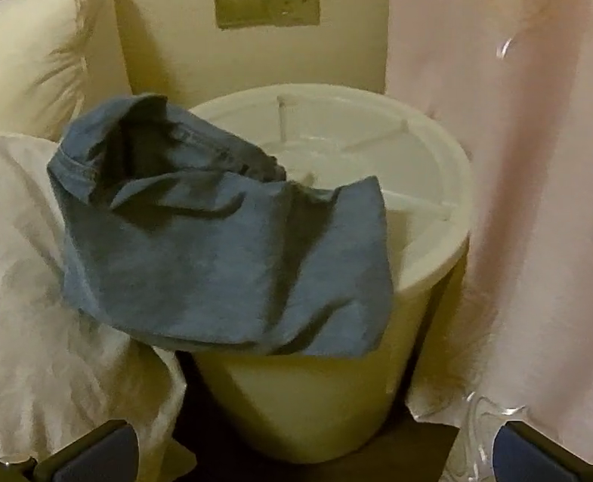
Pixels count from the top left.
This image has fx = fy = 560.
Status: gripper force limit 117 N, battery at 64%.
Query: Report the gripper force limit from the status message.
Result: The gripper force limit is 117 N.
Query: What depth would a depth sensor at the camera report for the surface at (391, 202)? Don't use digits.
Result: sixty-five centimetres
Query: How far does the camera sit from the spot at (430, 188)? Don't use digits.
Result: sixty-five centimetres
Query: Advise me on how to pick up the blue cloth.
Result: Pinch a fold and lift gently
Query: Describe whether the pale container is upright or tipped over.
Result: The pale container is standing upright.
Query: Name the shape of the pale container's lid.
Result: Round
